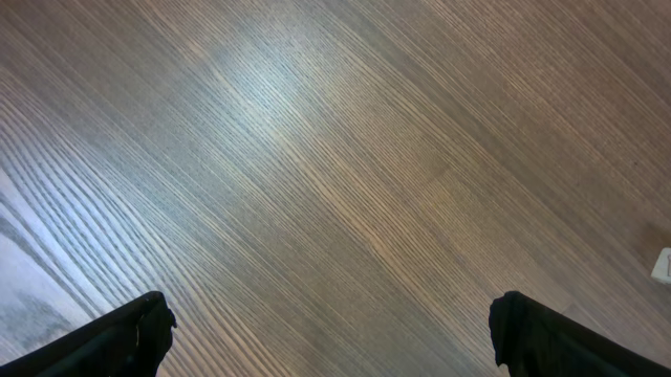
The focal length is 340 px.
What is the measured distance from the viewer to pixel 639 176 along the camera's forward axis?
0.990 feet

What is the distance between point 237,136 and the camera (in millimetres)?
292

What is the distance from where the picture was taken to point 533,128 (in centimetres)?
30.0

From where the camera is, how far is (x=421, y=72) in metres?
0.298

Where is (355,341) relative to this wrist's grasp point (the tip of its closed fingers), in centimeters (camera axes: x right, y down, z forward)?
(1.7, 9.8, 19.7)

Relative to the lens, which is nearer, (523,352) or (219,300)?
(523,352)

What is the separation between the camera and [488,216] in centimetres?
29.7

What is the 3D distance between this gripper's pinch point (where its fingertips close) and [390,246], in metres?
0.205

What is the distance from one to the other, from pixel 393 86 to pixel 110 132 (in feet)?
0.810

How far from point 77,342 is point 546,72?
0.360 metres

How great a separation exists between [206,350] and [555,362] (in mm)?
286

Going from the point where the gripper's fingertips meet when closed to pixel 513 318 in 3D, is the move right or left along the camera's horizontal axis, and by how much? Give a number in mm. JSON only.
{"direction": "right", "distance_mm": 48}

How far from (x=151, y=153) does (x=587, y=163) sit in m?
0.382

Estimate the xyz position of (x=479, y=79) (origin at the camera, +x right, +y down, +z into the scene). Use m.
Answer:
(0.125, -0.098, 0.299)

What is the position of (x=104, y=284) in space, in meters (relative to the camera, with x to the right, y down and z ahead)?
(-0.199, 0.081, 0.287)

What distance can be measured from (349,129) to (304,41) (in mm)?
86

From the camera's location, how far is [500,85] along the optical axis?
11.79 inches

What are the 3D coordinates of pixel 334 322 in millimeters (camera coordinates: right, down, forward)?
(-2, 114, 292)

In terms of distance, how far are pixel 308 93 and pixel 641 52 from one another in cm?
30.1

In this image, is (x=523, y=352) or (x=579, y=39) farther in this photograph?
(x=579, y=39)

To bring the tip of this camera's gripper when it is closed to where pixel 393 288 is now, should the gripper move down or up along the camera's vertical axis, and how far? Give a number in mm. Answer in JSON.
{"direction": "down", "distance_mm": 52}

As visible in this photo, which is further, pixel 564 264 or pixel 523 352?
pixel 564 264

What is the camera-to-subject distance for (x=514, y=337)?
0.293 feet

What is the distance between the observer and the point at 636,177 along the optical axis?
302mm

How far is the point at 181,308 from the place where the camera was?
289 mm
